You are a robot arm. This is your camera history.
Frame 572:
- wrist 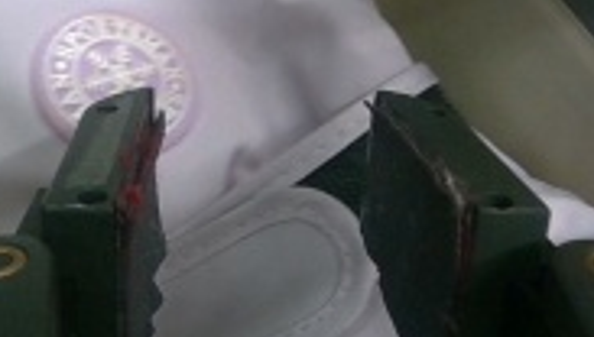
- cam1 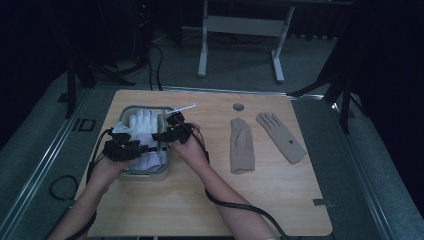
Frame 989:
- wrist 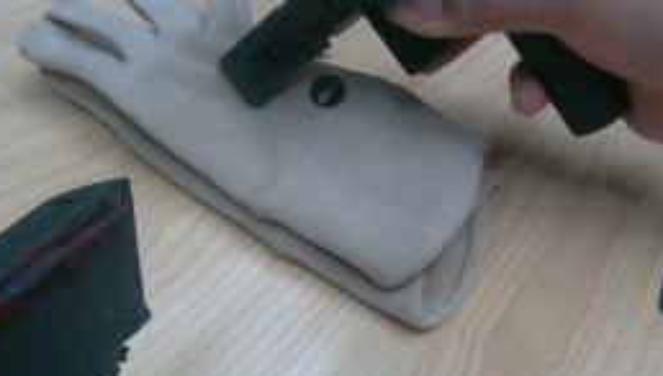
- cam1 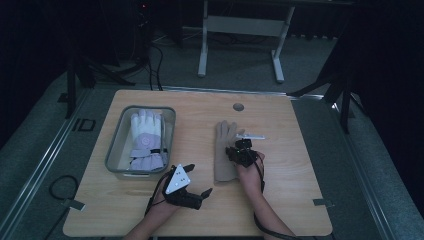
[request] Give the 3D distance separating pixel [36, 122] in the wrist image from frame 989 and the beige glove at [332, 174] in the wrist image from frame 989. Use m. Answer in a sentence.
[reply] The distance from pixel [36, 122] in the wrist image from frame 989 to the beige glove at [332, 174] in the wrist image from frame 989 is 0.163m.
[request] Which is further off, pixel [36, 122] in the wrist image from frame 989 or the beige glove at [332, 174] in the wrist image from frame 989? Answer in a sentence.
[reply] Given pixel [36, 122] in the wrist image from frame 989 and the beige glove at [332, 174] in the wrist image from frame 989, the farther one from the lens is pixel [36, 122] in the wrist image from frame 989.
